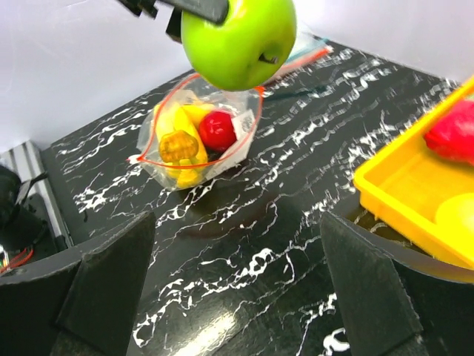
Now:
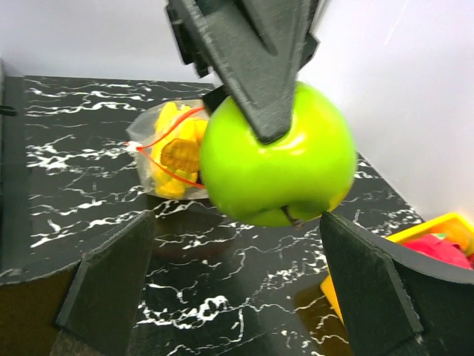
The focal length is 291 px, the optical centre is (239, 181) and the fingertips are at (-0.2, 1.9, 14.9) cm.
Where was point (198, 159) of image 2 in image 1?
[190, 142]
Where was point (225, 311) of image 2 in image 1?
[273, 261]
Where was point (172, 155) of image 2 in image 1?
[167, 150]
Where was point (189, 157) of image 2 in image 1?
[183, 145]
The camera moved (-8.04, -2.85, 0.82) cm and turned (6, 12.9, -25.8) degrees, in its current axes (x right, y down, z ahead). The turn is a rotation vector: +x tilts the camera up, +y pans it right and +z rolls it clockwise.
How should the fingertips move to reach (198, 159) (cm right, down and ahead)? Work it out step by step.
Match in image 1: (190, 142)
Lens distortion: small
Corrected for the turn = (190, 142) rotated by (-6, -12.9, 25.8) degrees = (139, 137)
Parallax in x = 139 − 198 = -59 px
Pixels from centre = 139 − 239 = -100 px
Depth = (focal length × move right − pixels from centre × move ahead) / parallax = (291 × (-8.04) − (-100) × 0.82) / (-59) = (-2339.64 − (-82)) / (-59) = -2257.64 / (-59) = 38.3 cm
Right of the camera = (x − centre x) × depth / focal length = (198 − 239) × 38.3 / 291 = -5.4 cm
Down from the camera = (y − centre y) × depth / focal length = (159 − 181) × 38.3 / 291 = -2.9 cm
Offset = (right, down, depth) − fingertips = (-5.4, -2.9, 38.3) − (-0.2, 1.9, 14.9) = (-5.2, -4.8, 23.4) cm
Is that point where the fingertips would close? no
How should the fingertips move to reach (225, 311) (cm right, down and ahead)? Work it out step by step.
Match in image 1: (273, 261)
Lens distortion: small
Corrected for the turn = (273, 261) rotated by (-6, -12.9, 25.8) degrees = (162, 288)
Parallax in x = 162 − 225 = -63 px
Pixels from centre = 162 − 239 = -77 px
Depth = (focal length × move right − pixels from centre × move ahead) / parallax = (291 × (-8.04) − (-77) × 0.82) / (-63) = (-2339.64 − (-63.14)) / (-63) = -2276.5 / (-63) = 36.1 cm
Right of the camera ≈ -1.8 cm
Down from the camera ≈ 16.4 cm
Offset = (right, down, depth) − fingertips = (-1.8, 16.4, 36.1) − (-0.2, 1.9, 14.9) = (-1.6, 14.5, 21.2) cm
Is that point where the fingertips would close? no
